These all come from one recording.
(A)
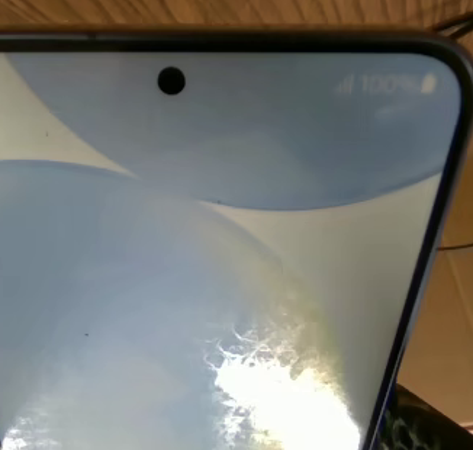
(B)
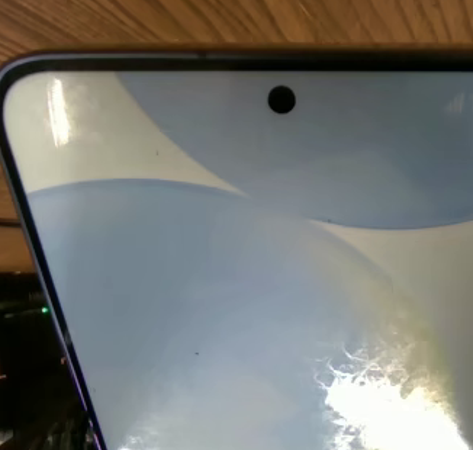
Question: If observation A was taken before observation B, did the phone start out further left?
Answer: yes

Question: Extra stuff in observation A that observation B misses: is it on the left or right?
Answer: right

